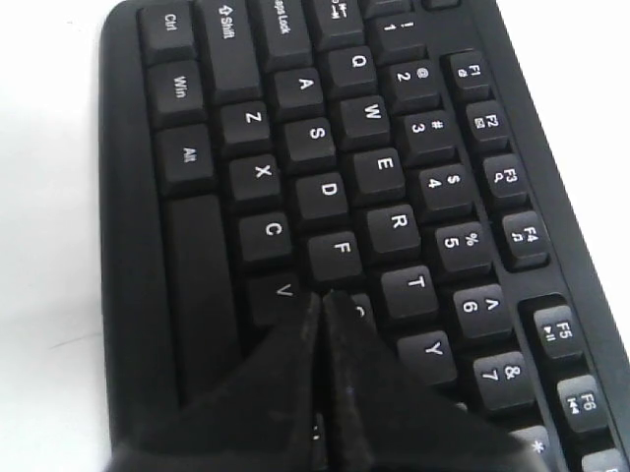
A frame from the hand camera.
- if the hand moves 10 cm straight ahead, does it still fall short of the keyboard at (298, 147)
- No.
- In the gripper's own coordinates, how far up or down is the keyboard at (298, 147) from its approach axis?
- Up 4.1 cm.
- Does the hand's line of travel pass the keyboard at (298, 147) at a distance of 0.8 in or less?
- No.
